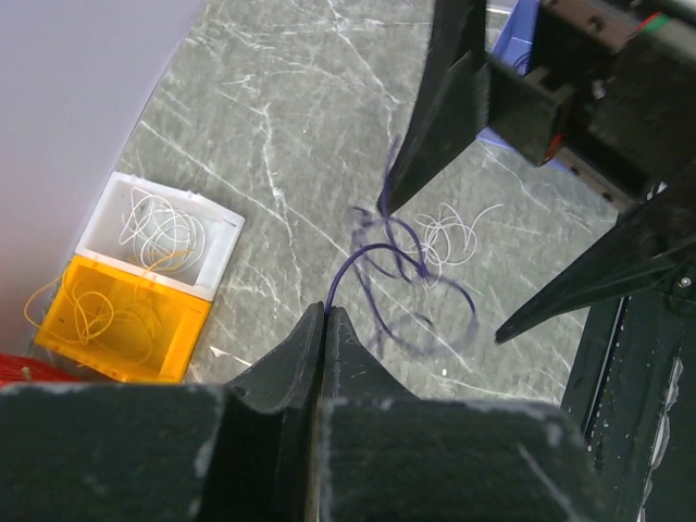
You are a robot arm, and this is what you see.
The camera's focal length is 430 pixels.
Side to side, the width of the yellow bin at x=128, y=326 is about 12.0 cm.
A ruler laid along the yellow bin at x=128, y=326 would read about 18.4 cm.
The yellow bin at x=128, y=326 sits 59.2 cm from the camera.
